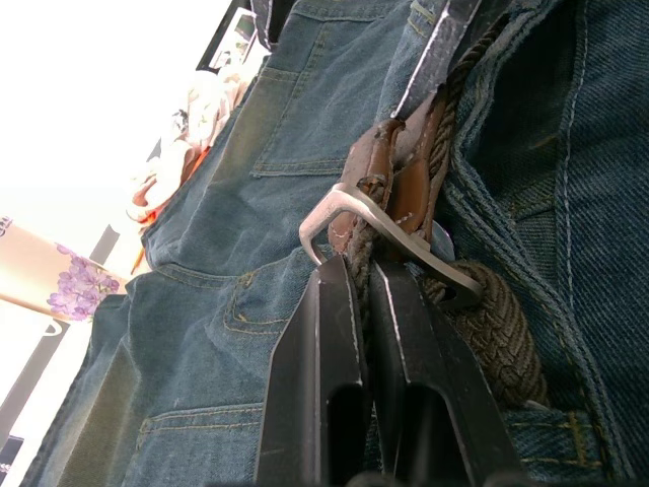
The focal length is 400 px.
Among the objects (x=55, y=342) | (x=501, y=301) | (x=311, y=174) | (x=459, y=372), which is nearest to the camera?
(x=459, y=372)

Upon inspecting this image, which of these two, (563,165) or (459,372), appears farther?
(563,165)

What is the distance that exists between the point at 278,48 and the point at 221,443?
0.998 ft

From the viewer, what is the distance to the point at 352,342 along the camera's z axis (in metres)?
0.065

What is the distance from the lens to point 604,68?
4.26 inches

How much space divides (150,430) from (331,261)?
19.6 centimetres

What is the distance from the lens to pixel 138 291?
30.1 cm

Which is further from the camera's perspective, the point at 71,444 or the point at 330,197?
the point at 71,444

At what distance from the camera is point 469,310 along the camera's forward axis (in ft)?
0.283

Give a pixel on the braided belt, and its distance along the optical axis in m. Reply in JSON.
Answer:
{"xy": [486, 335], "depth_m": 0.082}

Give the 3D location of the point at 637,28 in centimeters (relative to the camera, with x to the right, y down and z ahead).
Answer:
(8.6, -5.9, 10.8)

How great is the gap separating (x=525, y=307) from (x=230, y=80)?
560mm

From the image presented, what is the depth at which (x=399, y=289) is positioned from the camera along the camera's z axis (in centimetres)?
7.5

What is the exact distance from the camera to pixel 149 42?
2.795 ft

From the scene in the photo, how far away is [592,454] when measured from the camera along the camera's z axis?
0.235ft

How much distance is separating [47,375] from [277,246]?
0.555 meters

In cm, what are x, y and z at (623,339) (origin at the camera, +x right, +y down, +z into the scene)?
(6.1, 1.9, 8.0)

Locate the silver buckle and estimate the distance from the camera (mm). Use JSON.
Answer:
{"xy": [335, 208], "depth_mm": 95}

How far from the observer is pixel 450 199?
0.098 metres
